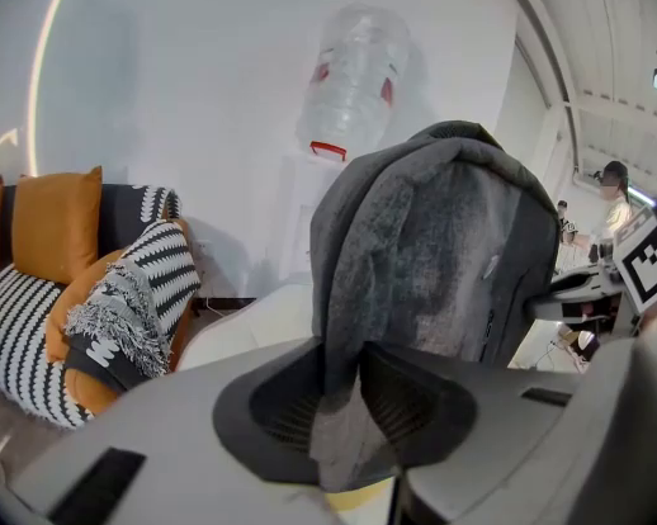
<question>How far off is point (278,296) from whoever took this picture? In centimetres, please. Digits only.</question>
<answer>49.4</answer>
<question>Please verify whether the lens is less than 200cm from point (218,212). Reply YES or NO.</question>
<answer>YES</answer>
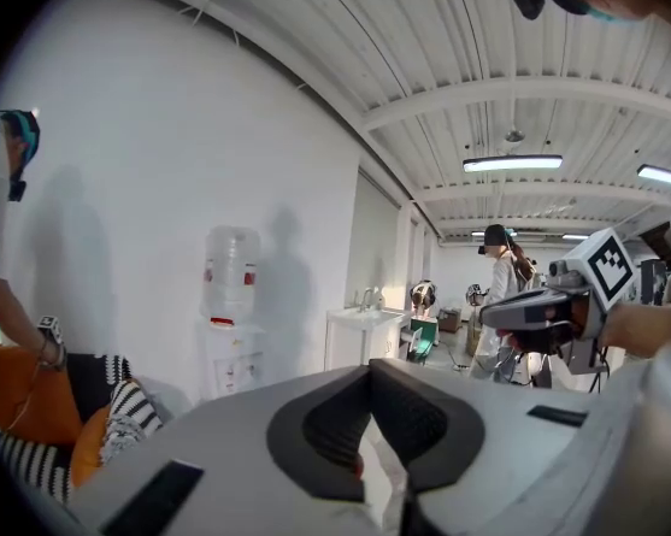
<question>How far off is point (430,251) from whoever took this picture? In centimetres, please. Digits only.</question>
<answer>395.9</answer>
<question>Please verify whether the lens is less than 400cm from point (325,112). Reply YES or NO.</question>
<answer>YES</answer>
